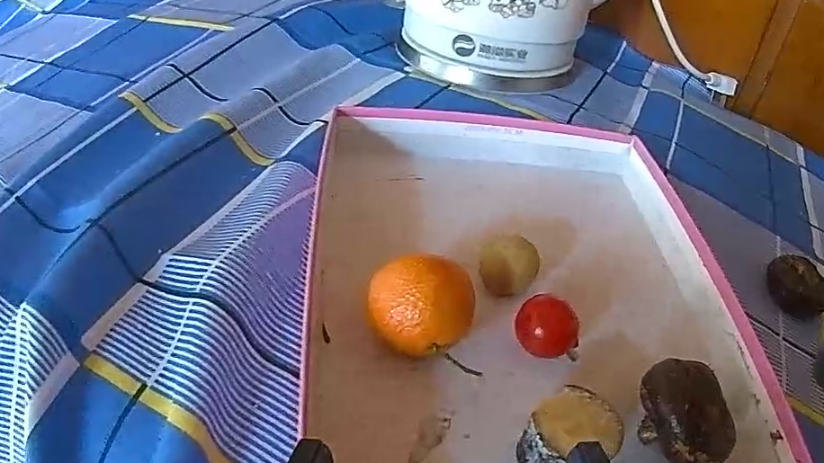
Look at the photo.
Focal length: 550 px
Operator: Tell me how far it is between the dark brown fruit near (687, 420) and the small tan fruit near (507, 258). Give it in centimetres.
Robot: That's roughly 10.3 centimetres.
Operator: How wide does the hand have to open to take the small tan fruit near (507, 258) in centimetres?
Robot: Probably around 2.7 centimetres.
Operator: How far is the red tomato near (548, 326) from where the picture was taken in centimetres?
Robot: It's about 21.4 centimetres away.
